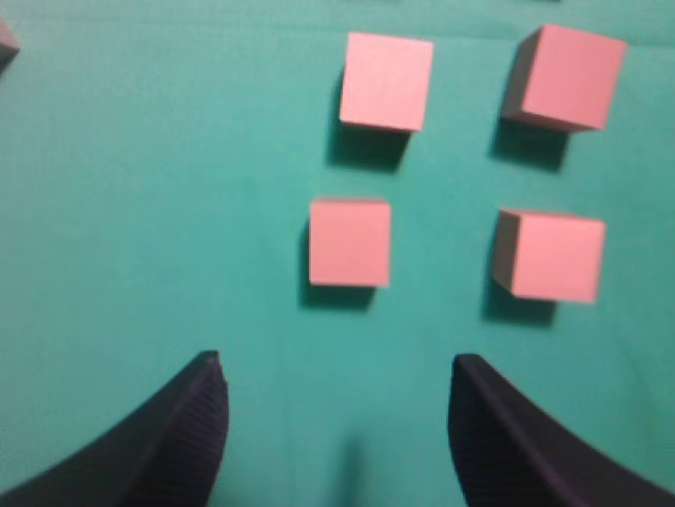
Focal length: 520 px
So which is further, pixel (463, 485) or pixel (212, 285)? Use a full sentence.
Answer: Ranking pixel (463, 485) and pixel (212, 285) by depth, the farther comes out as pixel (212, 285).
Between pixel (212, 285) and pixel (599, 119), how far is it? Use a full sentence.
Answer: Taking depth into account, pixel (599, 119) and pixel (212, 285) are 16.7cm apart.
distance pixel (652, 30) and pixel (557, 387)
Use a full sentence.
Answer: A straight line from pixel (652, 30) to pixel (557, 387) would be 15.3cm long.
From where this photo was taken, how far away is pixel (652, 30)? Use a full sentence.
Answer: In camera coordinates, pixel (652, 30) has a depth of 20.9cm.
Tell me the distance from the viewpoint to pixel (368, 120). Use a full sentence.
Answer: The depth of pixel (368, 120) is 18.7cm.
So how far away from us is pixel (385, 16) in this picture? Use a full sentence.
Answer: In this image, the depth of pixel (385, 16) is roughly 21.1cm.
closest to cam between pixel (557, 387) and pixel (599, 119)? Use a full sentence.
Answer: Of the two, pixel (557, 387) and pixel (599, 119), the one nearest the camera is pixel (599, 119).
